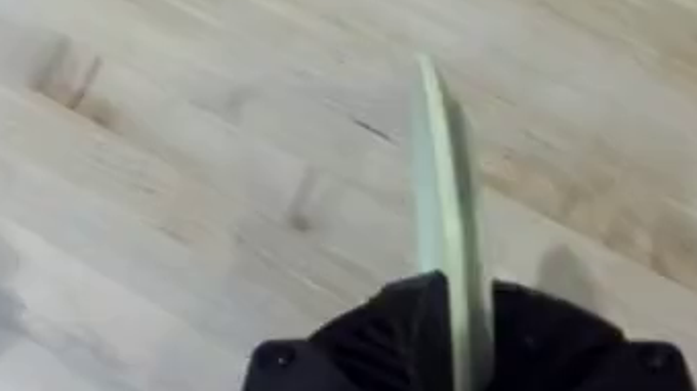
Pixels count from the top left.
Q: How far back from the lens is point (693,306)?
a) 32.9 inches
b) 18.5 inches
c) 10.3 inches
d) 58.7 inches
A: b
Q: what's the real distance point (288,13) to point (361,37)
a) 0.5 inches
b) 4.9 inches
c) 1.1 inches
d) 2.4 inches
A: d
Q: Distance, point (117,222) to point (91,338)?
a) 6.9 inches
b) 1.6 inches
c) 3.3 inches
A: c
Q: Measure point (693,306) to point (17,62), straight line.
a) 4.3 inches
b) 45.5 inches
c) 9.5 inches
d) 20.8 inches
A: d
